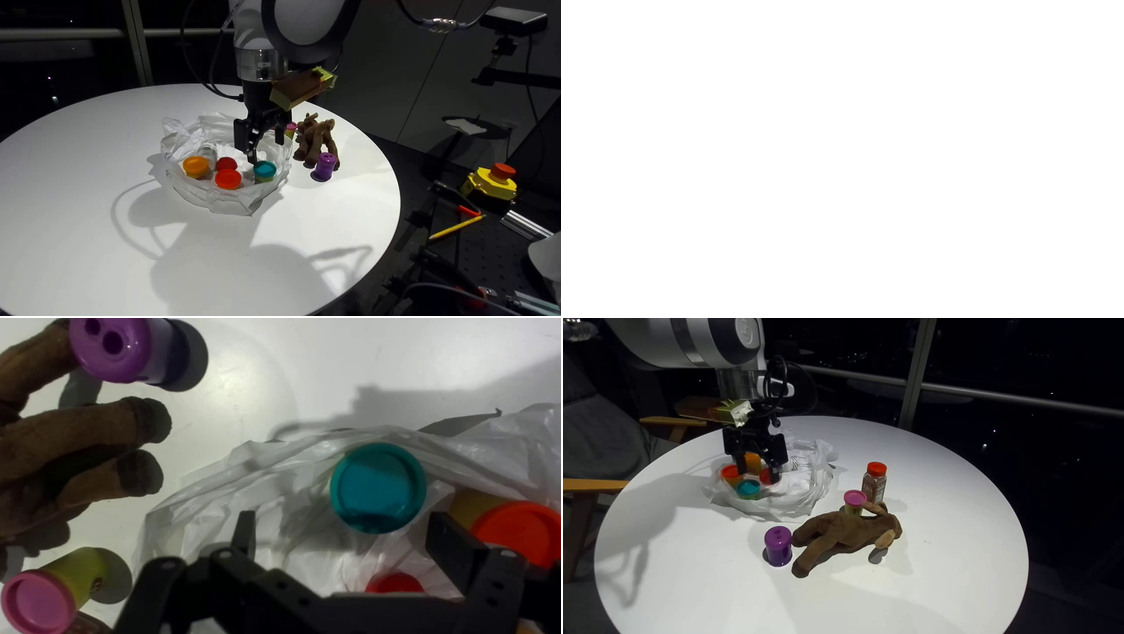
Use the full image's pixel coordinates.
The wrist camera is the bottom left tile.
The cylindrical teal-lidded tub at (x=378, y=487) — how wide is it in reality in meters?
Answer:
roughly 0.051 m
